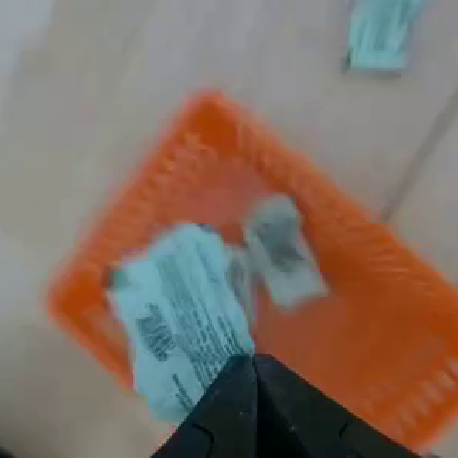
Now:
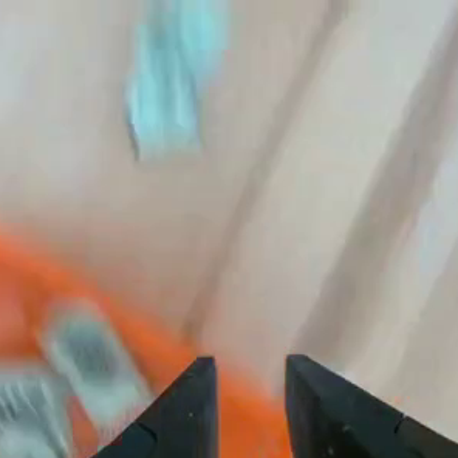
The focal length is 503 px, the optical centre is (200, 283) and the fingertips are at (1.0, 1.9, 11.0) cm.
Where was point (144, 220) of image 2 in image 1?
[347, 134]
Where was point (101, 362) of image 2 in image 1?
[287, 252]
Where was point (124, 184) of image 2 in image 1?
[336, 101]
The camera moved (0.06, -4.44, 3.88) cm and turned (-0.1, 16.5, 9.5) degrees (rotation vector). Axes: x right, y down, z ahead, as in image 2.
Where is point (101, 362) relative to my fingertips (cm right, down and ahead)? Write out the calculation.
Match in image 1: (287, 252)
Lens distortion: small
With the camera's turn undone = (287, 252) rotated by (0.1, -16.5, -9.5) degrees = (135, 249)
Disparity in y = 249 - 362 = -113 px
Pixels from centre = 249 - 283 = -34 px
Depth = (focal length * move down - pixels from centre * move ahead) / disparity = (503 * (-4.44) - (-34) * 3.88) / (-113) = (-2233.32 - (-131.92)) / (-113) = -2101.4 / (-113) = 18.6 cm
Right of the camera = (x - centre x) * depth / focal length = (101 - 200) * 18.6 / 503 = -3.7 cm
Down from the camera = (y - centre y) * depth / focal length = (362 - 283) * 18.6 / 503 = 2.9 cm
From the fingertips = (right, down, depth) - fingertips = (-3.7, 2.9, 18.6) - (1.0, 1.9, 11.0) = (-4.7, 1.0, 7.6) cm
Between the fingers? no
